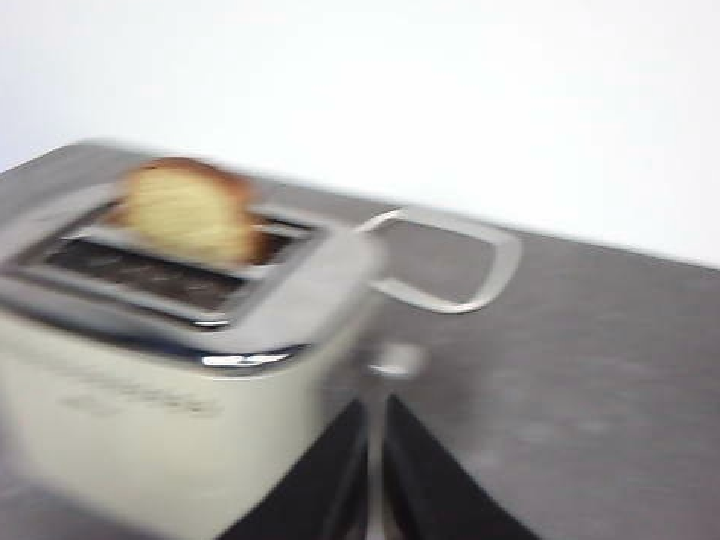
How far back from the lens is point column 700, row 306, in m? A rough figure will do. 0.65 m.
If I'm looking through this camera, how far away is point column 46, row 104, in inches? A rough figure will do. Roughly 41 in.
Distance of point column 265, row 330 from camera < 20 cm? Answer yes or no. no
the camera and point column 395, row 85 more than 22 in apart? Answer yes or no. yes
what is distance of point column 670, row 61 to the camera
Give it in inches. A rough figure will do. Point column 670, row 61 sits about 25 in away.
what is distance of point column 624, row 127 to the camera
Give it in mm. Roughly 672 mm.
